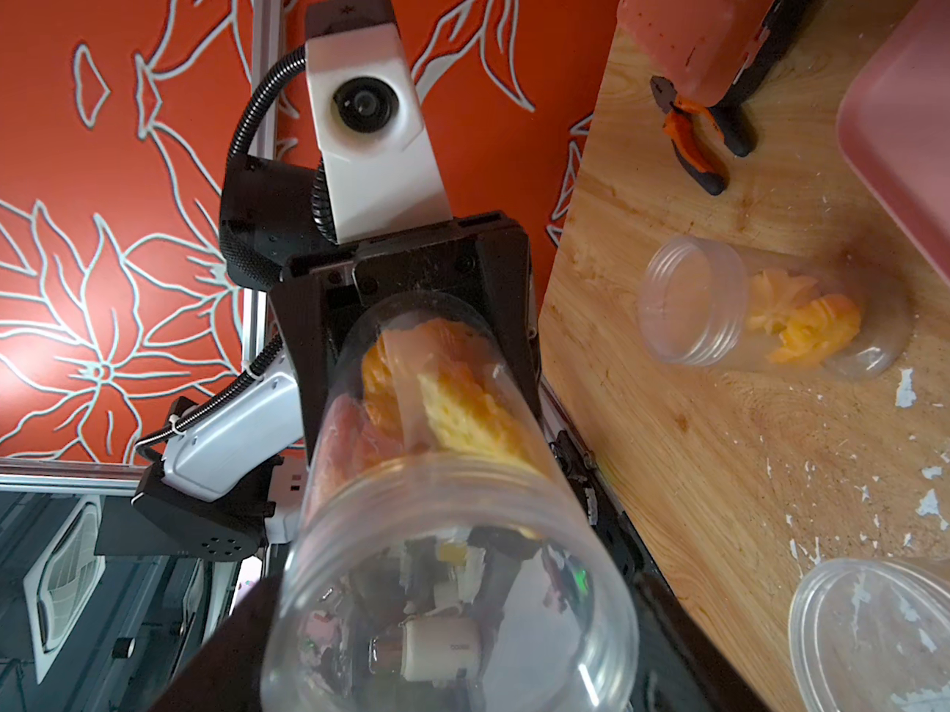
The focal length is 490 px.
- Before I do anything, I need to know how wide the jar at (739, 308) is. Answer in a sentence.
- Edge to edge, the jar at (739, 308) spans 6.0 cm.
